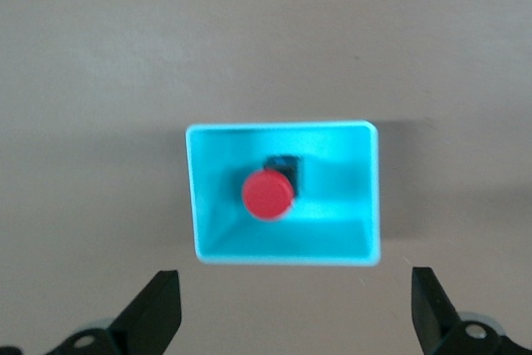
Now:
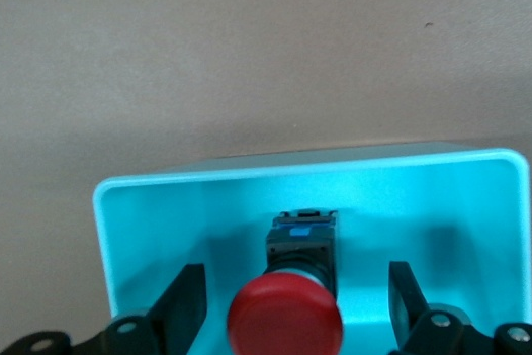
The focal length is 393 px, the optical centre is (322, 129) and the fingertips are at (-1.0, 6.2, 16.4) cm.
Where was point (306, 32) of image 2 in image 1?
[291, 57]
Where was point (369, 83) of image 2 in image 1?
[323, 87]
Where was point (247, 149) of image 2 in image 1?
[255, 118]
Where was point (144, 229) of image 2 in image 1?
[204, 155]
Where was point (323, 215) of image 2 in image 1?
[293, 156]
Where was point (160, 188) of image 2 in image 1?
[211, 135]
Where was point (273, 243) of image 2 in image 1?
[266, 164]
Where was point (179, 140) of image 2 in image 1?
[219, 112]
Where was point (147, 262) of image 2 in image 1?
[207, 173]
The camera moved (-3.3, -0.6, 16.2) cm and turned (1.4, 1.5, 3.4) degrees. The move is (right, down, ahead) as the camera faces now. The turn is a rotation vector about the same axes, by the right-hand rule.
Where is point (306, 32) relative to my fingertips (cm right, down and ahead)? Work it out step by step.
In image 1: (291, 57)
Lens distortion: small
Without the rotation = (291, 57) rotated by (-1.4, -1.5, -3.4) degrees = (277, 69)
Disparity in y = 69 - 32 = 37 px
Pixels from centre = 69 - 129 = -60 px
Depth = (focal length · move down - pixels from centre · move ahead) / disparity = (393 · (-0.6) - (-60) · 16.2) / 37 = (-235.8 - (-972)) / 37 = 736.2 / 37 = 19.9 cm
Right of the camera = (x - centre x) · depth / focal length = (306 - 322) · 19.9 / 393 = -0.8 cm
Down from the camera = (y - centre y) · depth / focal length = (32 - 129) · 19.9 / 393 = -4.9 cm
From the fingertips = (right, down, depth) - fingertips = (-0.8, -4.9, 19.9) - (-1.0, 6.2, 16.4) = (0.2, -11.1, 3.5) cm
Between the fingers? no
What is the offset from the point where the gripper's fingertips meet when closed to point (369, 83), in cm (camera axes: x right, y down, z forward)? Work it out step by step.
In image 1: (323, 87)
Lens distortion: small
Without the rotation = (323, 87) rotated by (-1.4, -1.5, -3.4) degrees = (311, 97)
Disparity in x = 311 - 369 = -58 px
Pixels from centre = 311 - 322 = -11 px
Depth = (focal length · move right - pixels from centre · move ahead) / disparity = (393 · (-3.3) - (-11) · 16.2) / (-58) = (-1296.9 - (-178.2)) / (-58) = -1118.7 / (-58) = 19.3 cm
Right of the camera = (x - centre x) · depth / focal length = (369 - 322) · 19.3 / 393 = 2.3 cm
Down from the camera = (y - centre y) · depth / focal length = (83 - 129) · 19.3 / 393 = -2.3 cm
From the fingertips = (right, down, depth) - fingertips = (2.3, -2.3, 19.3) - (-1.0, 6.2, 16.4) = (3.3, -8.5, 2.9) cm
Between the fingers? no
